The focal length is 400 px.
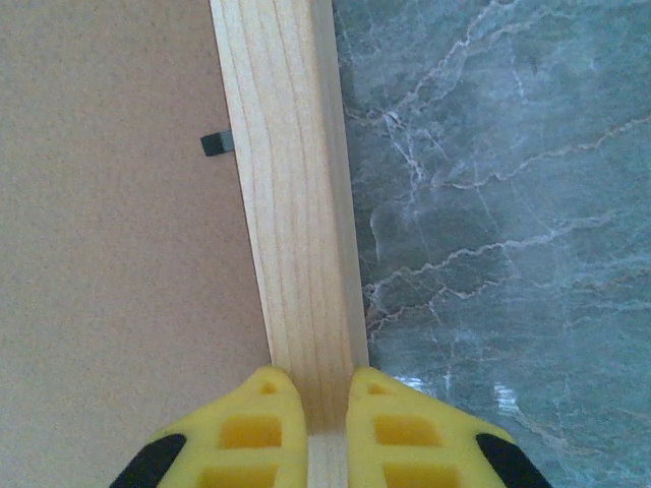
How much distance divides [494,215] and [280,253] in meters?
0.052

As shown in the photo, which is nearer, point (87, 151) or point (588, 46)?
point (588, 46)

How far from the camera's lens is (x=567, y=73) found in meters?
0.085

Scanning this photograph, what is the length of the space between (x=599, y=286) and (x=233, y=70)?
9.7 centimetres

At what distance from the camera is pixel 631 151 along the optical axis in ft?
0.284

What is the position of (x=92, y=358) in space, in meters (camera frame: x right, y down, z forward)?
(-0.083, 0.041, 0.138)

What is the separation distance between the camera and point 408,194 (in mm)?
98

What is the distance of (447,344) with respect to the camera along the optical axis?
10.7cm

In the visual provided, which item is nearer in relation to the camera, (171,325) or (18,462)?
(171,325)

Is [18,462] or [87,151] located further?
[18,462]

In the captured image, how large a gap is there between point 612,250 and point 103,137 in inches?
5.46

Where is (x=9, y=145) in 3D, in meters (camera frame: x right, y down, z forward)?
(-0.099, -0.029, 0.121)

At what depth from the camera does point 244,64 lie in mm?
78

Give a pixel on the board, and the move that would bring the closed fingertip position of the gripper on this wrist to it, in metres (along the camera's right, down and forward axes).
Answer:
(112, 254), offset (-0.069, -0.031, 0.032)

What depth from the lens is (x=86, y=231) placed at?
125 millimetres

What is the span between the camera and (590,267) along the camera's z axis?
0.311 ft

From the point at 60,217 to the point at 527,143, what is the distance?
0.136 metres

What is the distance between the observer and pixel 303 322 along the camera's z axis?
86 mm
